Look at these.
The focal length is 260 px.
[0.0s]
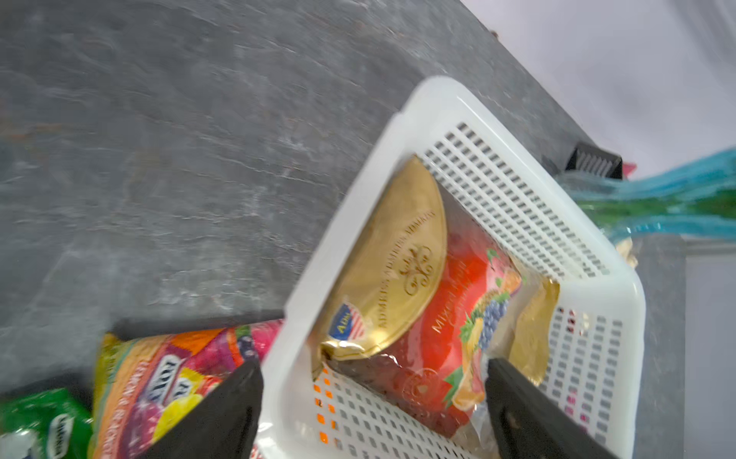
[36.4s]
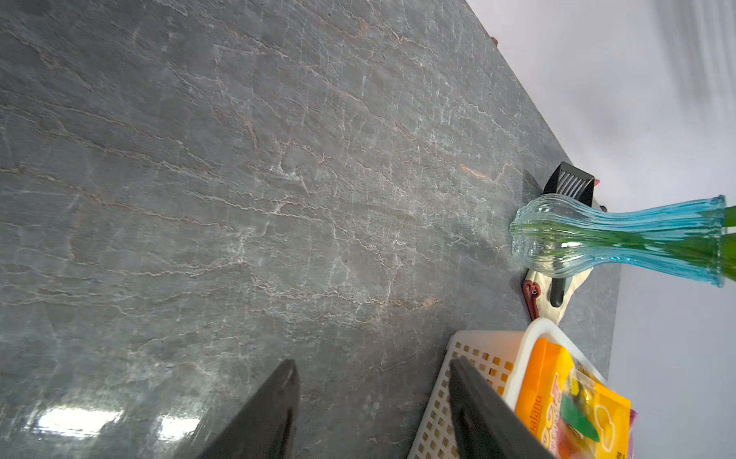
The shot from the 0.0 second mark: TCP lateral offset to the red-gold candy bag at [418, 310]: Right: 40 millimetres
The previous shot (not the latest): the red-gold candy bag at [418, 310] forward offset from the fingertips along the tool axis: 99 millimetres
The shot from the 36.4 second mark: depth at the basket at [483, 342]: 268 millimetres
